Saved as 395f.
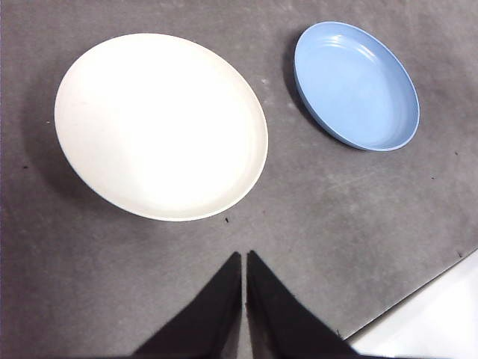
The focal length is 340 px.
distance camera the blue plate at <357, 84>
48.4 cm
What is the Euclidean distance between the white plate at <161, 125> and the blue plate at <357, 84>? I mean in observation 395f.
29.2 cm
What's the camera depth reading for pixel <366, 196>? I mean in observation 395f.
42.1 cm
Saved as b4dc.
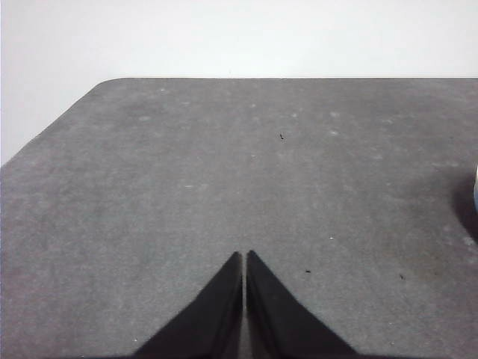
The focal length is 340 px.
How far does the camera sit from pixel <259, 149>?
44.5 cm
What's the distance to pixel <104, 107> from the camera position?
56.9 cm
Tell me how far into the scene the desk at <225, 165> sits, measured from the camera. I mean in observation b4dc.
40.9 cm
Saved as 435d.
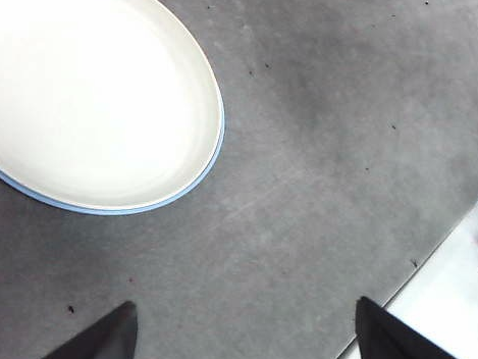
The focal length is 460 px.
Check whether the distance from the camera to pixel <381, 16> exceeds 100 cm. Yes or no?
no
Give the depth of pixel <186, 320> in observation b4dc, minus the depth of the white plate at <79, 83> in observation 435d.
-29.3 cm
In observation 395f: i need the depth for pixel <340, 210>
39.7 cm
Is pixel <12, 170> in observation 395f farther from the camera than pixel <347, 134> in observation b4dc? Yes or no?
no
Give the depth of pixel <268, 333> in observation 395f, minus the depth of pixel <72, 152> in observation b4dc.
-36.0 cm
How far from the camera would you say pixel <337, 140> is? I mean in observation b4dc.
46.7 cm
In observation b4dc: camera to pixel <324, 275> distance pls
26.6 cm
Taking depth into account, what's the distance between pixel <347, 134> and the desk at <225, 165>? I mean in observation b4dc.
19.2 cm
